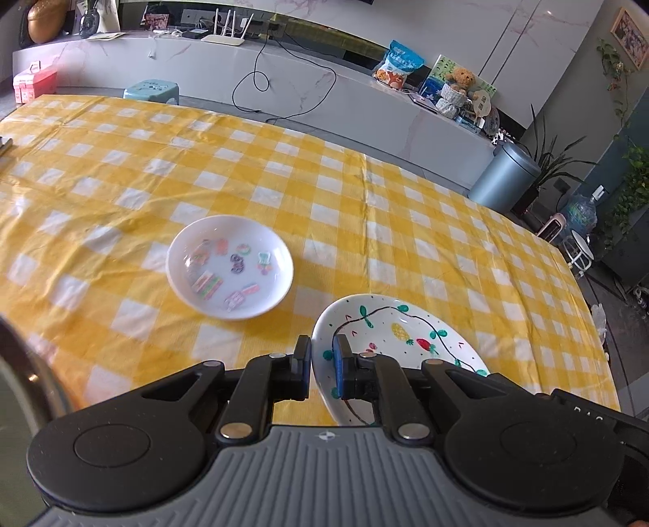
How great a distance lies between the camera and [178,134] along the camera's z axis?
12.47 inches

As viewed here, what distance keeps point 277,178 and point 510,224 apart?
432 mm

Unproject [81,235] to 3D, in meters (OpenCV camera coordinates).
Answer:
(-0.205, -0.030, 0.192)

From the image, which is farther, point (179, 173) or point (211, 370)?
point (179, 173)

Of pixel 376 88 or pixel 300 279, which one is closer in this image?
pixel 300 279

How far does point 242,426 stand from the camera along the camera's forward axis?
0.199 ft

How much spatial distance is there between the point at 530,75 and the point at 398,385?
1.928 m

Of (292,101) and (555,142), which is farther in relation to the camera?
(555,142)

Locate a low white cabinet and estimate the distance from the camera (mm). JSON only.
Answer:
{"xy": [283, 81], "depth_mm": 1152}

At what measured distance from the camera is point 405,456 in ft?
0.169

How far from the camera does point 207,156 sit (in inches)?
12.07

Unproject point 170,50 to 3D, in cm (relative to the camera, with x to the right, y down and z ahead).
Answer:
(-71.4, -101.9, 98.1)

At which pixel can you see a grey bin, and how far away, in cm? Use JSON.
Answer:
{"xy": [503, 178], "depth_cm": 124.7}

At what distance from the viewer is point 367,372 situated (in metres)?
0.104

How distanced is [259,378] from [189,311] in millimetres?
133

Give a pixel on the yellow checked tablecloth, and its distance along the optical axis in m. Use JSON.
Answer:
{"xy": [405, 202], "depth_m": 0.381}

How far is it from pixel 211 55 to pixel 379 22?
2.675ft

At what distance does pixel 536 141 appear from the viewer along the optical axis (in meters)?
1.366

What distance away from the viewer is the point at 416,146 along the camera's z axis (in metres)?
1.368

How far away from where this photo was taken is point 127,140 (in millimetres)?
281

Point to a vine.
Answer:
(420, 311)
